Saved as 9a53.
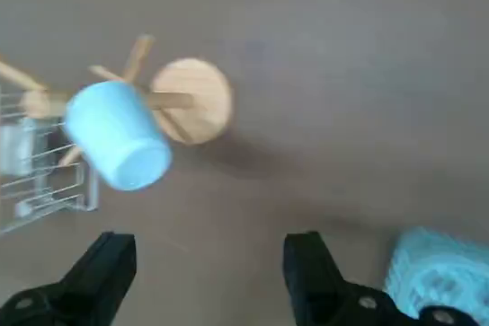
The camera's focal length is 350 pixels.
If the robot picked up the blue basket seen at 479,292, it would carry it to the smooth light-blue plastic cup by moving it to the left in the frame.
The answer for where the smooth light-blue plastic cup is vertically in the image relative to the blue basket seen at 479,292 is up.
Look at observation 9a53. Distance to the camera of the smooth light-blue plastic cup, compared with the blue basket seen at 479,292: closer.
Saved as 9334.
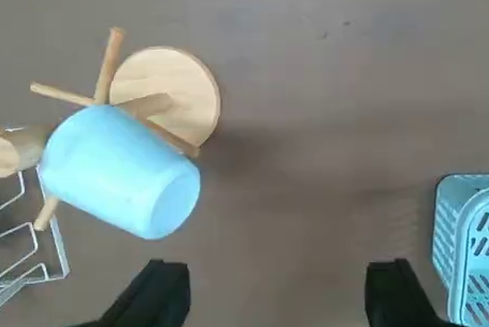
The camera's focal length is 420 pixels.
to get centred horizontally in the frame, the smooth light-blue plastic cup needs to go right.
